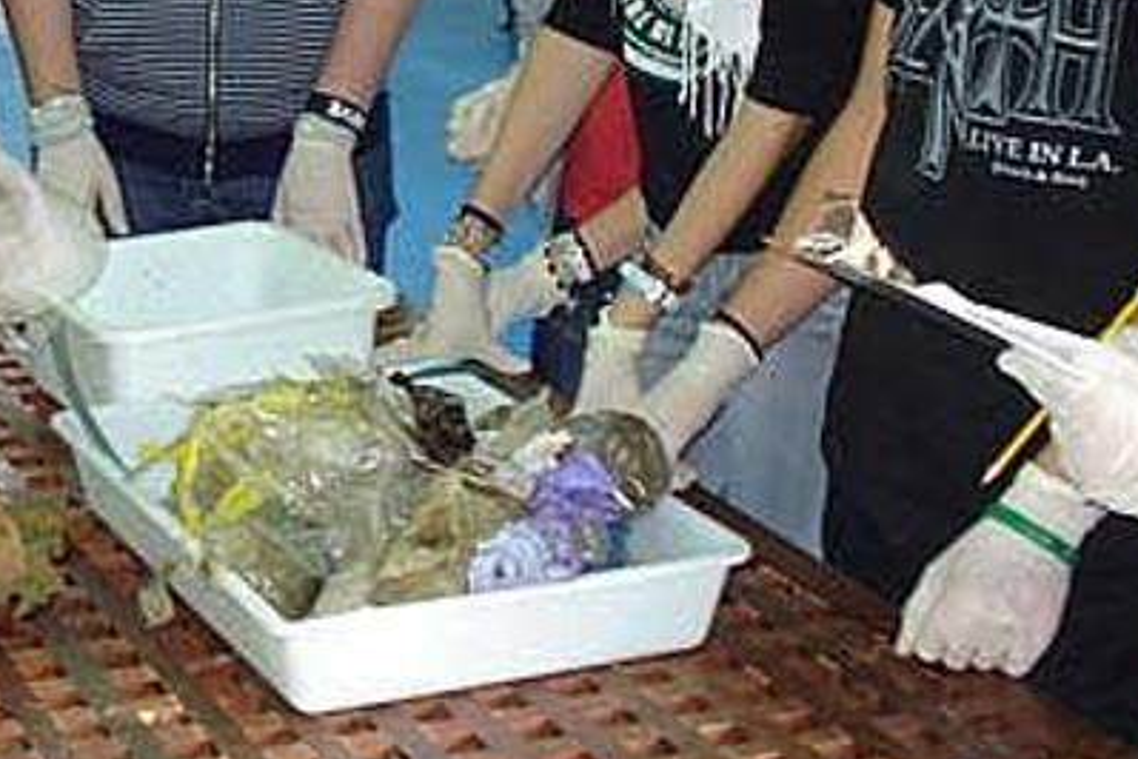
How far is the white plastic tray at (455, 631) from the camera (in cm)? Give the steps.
Opposite edges: (49, 422), (749, 557)
True size: about 39.0 cm
Size in the image = sqrt((749 - 49)^2 + (557 - 422)^2) = 713 px
Focal length: about 2540 px
Depth = focal length * true size / size in the image = 2540 * 39.0 / 713 = 138.9 cm
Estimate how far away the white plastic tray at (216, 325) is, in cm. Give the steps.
Opposite edges: (37, 335), (395, 289)
True size: about 26.3 cm
Size in the image = sqrt((395 - 37)^2 + (335 - 289)^2) = 361 px
Depth = focal length * true size / size in the image = 2540 * 26.3 / 361 = 185.0 cm
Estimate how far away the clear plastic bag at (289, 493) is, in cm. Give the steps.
Opposite edges: (156, 459), (422, 459)
True size: about 15.6 cm
Size in the image = 422 - 156 = 266 px
Depth = focal length * true size / size in the image = 2540 * 15.6 / 266 = 149.0 cm
